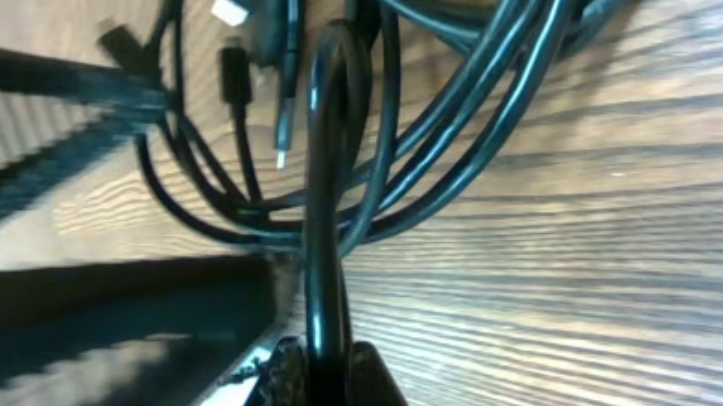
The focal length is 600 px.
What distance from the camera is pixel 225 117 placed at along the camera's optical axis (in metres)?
0.274

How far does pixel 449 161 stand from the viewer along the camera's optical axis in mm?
168

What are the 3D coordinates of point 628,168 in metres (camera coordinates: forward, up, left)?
(0.131, 0.008, -0.058)

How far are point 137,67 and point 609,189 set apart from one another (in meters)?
0.144

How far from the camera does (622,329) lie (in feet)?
0.491

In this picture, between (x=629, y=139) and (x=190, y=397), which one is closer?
(x=190, y=397)

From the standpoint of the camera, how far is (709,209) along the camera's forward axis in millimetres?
121

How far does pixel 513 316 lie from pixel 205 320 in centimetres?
10.5

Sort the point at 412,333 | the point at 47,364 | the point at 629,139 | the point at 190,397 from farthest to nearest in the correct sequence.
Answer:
the point at 412,333
the point at 629,139
the point at 190,397
the point at 47,364

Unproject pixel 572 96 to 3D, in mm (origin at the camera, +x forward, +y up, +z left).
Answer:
(134, 24, -47)

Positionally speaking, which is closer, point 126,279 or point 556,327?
point 126,279

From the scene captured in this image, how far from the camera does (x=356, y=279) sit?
23.6 centimetres

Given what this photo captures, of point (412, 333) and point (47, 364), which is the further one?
point (412, 333)

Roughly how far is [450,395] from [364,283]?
5.0 cm

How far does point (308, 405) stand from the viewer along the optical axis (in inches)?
2.92

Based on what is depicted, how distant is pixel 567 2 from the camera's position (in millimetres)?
107

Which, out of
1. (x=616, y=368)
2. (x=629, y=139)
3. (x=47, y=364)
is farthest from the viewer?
(x=616, y=368)

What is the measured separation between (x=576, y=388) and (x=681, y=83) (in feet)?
0.296

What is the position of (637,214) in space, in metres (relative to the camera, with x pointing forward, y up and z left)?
(0.134, -0.002, -0.061)

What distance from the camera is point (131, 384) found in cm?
9.7

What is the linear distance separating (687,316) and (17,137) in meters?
0.178

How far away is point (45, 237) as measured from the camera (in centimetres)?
79.7

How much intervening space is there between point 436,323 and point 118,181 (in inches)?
13.33
